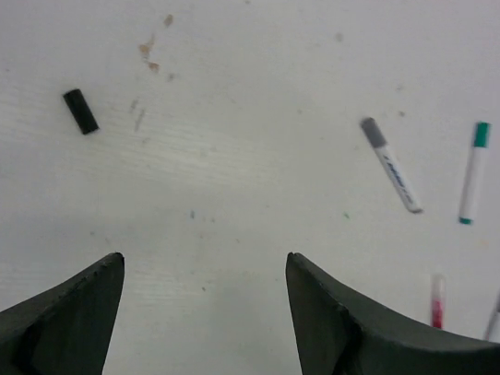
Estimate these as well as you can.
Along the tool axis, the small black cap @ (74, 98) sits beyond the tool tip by 13.4 cm.
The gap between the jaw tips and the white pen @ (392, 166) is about 29.0 cm.
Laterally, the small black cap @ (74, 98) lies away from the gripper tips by 9.7 cm to the left.
